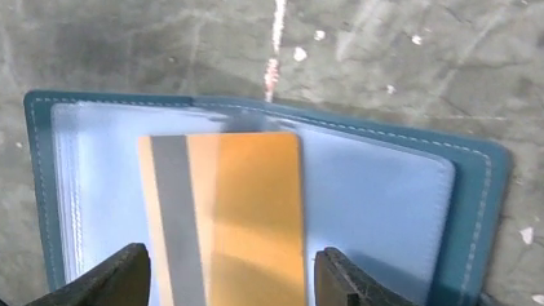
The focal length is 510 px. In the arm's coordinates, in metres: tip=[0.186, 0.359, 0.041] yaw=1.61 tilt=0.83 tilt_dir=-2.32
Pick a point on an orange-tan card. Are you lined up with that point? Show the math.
Orange-tan card: at (222, 193)
Spot straight below the gripper: (272, 235)
Offset right in the picture ≈ -0.018 m
Offset up in the picture ≈ 0.012 m
Picture right, in the arm's axes = (cos(yaw), sin(yaw)) = (cos(1.61), sin(1.61)) = (-0.039, 0.999)
Picture up, in the arm's axes = (-sin(yaw), cos(yaw)) = (-0.999, -0.039)
Move = offset right × picture right + offset up × picture up = -0.018 × (-0.039, 0.999) + 0.012 × (-0.999, -0.039) = (-0.011, -0.018) m
Goal = tip + move = (0.186, 0.359) + (-0.011, -0.018) = (0.175, 0.341) m
Length of the move = √((-0.011)² + (-0.018)²) = 0.021 m
Lined up (within 0.02 m)? 0.021 ≥ 0.02, so no
